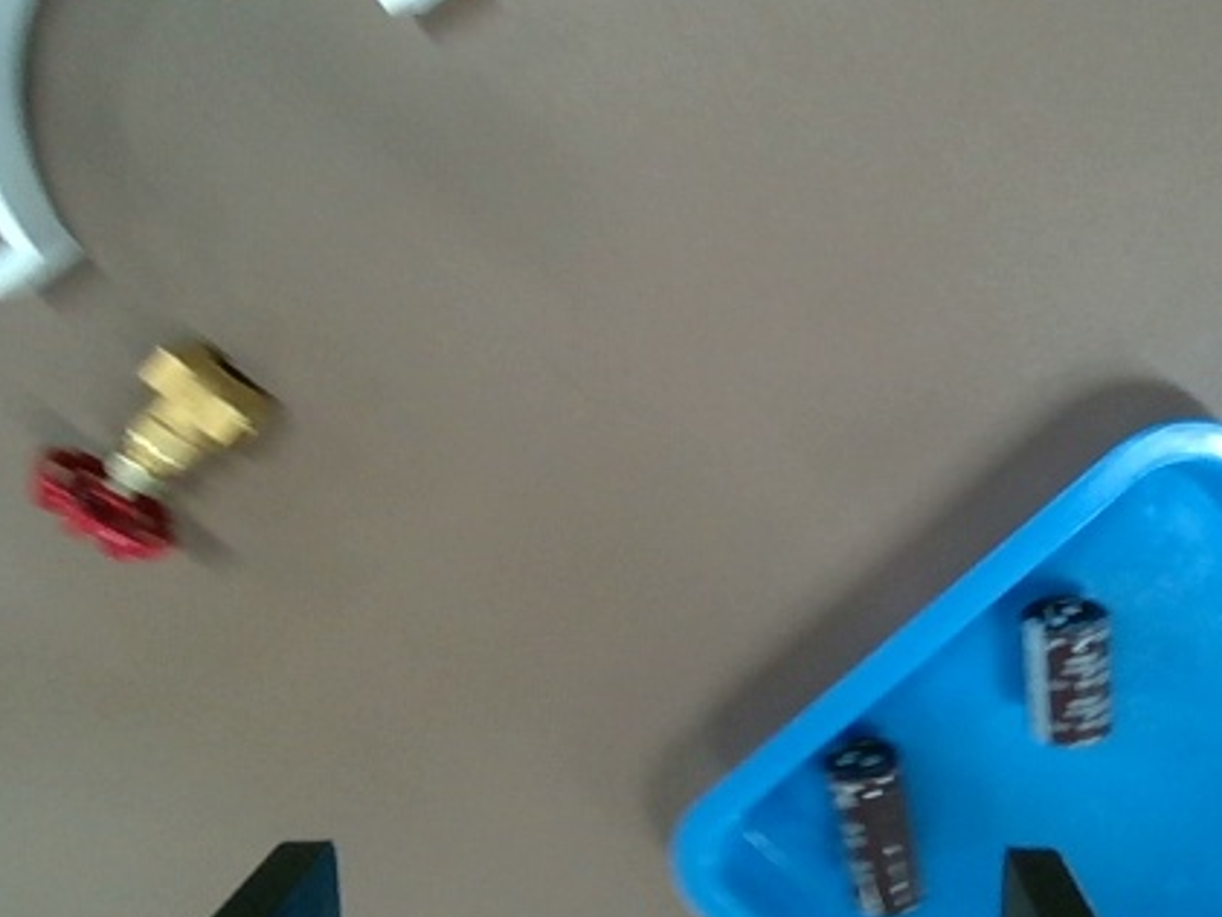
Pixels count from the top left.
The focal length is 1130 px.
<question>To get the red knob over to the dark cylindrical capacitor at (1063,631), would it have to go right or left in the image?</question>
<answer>right</answer>
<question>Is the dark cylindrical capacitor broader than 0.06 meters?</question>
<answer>no</answer>
